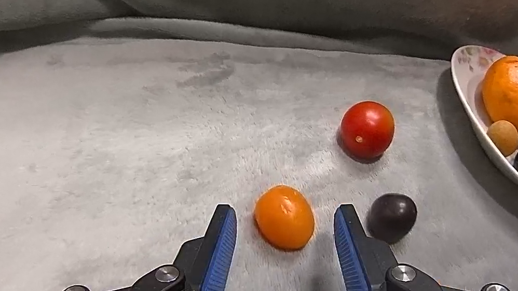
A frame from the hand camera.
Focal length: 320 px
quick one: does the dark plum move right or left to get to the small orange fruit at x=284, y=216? left
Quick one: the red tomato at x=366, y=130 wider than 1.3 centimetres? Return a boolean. true
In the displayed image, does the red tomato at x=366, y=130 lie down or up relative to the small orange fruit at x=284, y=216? up
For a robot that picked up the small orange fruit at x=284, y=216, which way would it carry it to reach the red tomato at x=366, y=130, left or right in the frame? right
